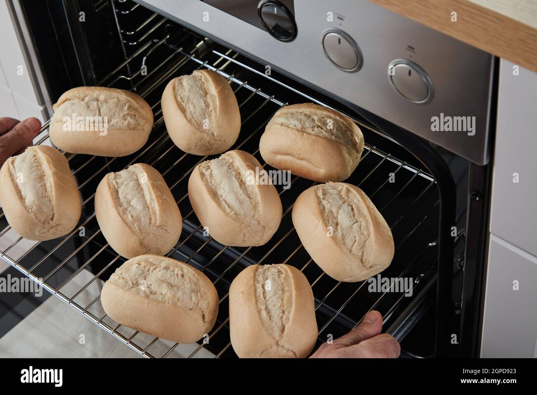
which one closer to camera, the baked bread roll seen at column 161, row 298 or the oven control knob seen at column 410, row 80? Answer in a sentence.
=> The oven control knob is nearer the lens.
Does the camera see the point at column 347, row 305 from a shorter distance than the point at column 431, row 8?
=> No.
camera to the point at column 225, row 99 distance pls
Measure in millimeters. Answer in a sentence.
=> I'd estimate 1107 mm.
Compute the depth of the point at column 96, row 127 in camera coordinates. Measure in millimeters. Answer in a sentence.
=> Its depth is about 1091 mm.
